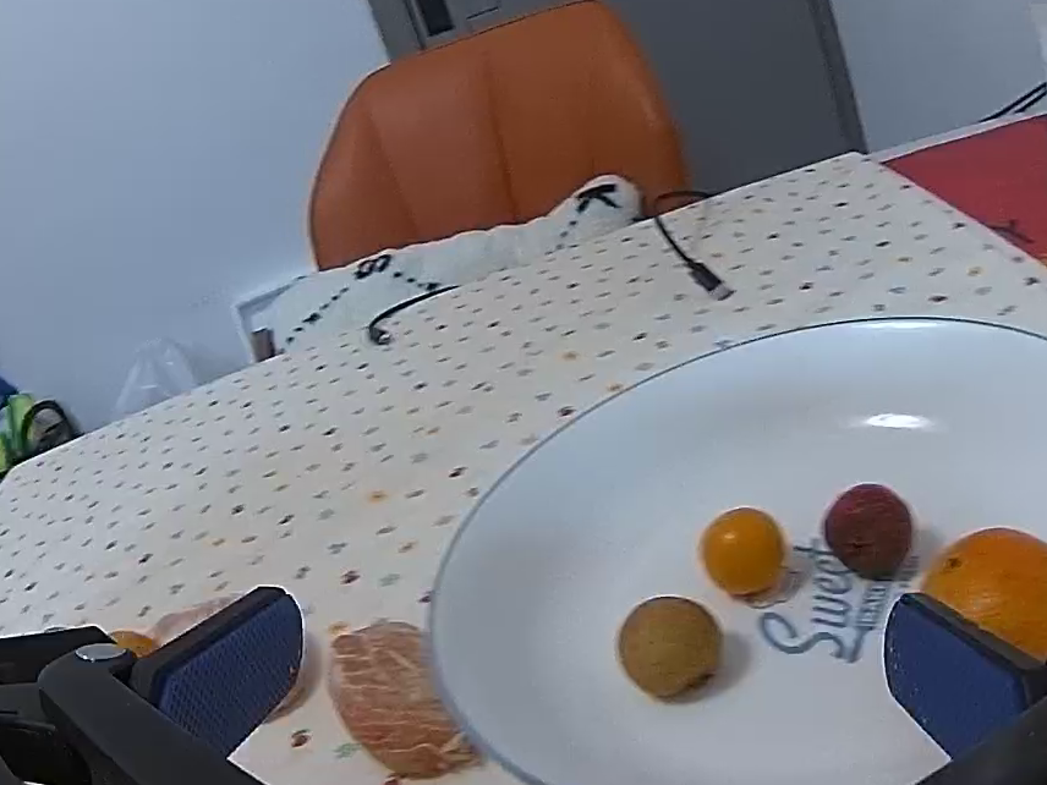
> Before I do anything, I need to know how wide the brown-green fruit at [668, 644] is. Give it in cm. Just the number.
2.7
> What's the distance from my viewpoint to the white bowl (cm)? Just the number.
26.9
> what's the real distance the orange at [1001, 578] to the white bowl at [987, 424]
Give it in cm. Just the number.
9.7
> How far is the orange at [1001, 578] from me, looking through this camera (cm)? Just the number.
18.3
